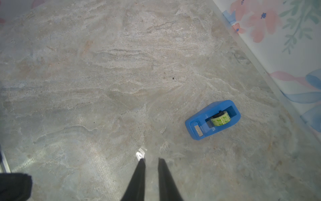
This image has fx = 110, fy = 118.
Q: What is the forward (approach-axis) distance from the jaw tips to the yellow-green tape at (221, 119)? (Unit: millimetres) A rough figure will do.
A: 146 mm.
Q: How far must I push the gripper forward so the fingertips line up with the blue dispenser at (202, 117)? (Unit: millimetres) A rough figure will do.
A: 167 mm.
Q: Sideways, where's the yellow-green tape at (221, 119) compared to the fingertips? (Unit: millimetres) A rough figure will do.
A: Right 149 mm.
